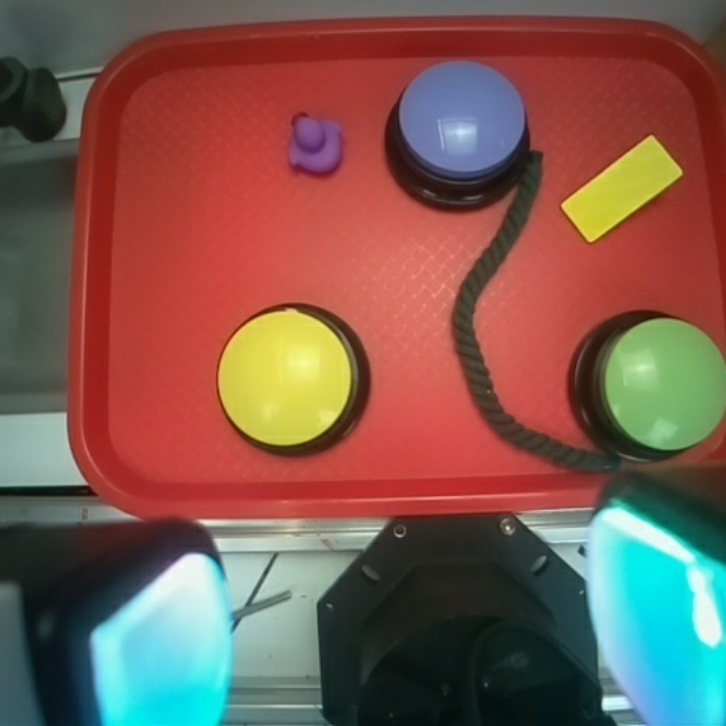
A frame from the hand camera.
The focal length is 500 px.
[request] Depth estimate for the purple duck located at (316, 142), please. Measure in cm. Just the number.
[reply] 29.4
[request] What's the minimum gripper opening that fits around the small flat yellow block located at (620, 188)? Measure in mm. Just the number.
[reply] 32
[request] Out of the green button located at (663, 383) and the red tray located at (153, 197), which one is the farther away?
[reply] red tray
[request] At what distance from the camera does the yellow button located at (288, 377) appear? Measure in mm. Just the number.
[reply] 257
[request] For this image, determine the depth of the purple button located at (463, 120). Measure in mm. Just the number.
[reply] 280
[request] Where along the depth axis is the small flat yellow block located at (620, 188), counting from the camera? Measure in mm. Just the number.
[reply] 296
